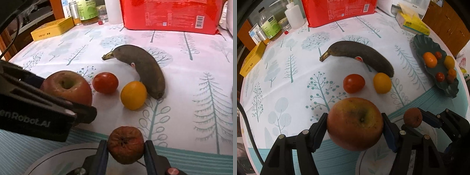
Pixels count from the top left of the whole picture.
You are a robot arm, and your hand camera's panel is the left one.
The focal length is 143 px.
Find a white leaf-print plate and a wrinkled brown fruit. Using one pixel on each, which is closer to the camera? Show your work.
White leaf-print plate: pixel (69, 156), depth ≈ 14.5 cm
Wrinkled brown fruit: pixel (125, 149), depth ≈ 10.3 cm
Compare the depths: 10.3 < 14.5
Closer to the camera: wrinkled brown fruit
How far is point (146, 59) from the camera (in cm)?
19.9
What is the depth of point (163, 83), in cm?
17.4
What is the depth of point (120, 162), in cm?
10.7
